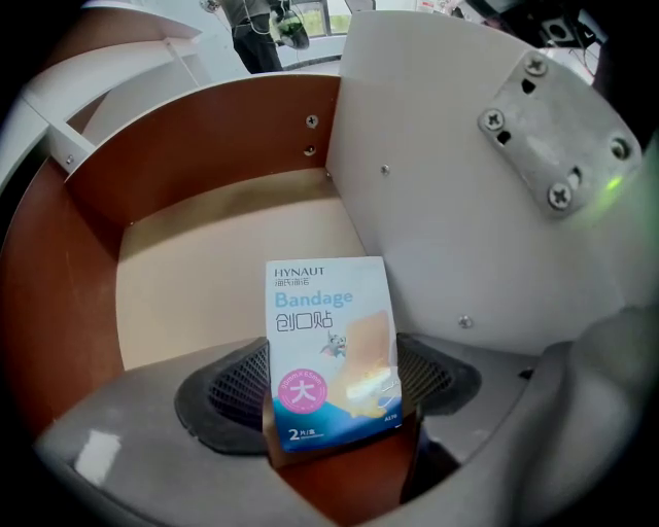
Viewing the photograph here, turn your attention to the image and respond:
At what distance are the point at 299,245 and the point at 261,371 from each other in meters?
0.10

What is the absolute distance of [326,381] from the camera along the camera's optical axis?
7.6 centimetres

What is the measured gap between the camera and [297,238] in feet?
0.46

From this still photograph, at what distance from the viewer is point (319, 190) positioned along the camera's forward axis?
0.520 feet

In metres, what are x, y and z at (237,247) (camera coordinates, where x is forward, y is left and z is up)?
(0.132, 0.089, 0.014)

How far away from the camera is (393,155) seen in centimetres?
7.5

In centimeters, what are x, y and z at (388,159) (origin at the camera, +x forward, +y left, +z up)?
(8.0, -3.3, 6.2)

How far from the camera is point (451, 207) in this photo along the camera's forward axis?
0.06m

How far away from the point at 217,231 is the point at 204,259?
0.102 ft

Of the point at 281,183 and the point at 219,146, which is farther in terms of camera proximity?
the point at 281,183

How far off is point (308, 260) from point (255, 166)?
12.0 cm

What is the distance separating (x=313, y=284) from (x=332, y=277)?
0.041ft

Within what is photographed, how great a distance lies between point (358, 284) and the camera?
3.87 inches

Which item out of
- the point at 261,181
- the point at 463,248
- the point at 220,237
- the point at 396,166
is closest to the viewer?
the point at 463,248

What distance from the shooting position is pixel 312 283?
0.312 feet

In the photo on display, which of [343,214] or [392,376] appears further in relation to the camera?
[343,214]

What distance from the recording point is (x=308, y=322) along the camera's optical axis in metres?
0.09

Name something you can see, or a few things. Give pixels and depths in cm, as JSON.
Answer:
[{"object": "small white-and-blue bandage packet", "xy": [331, 355], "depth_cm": 8.2}, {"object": "white drawer panel", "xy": [453, 205], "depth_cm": 5.4}, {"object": "open wooden desk drawer", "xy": [196, 278], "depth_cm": 11.7}]
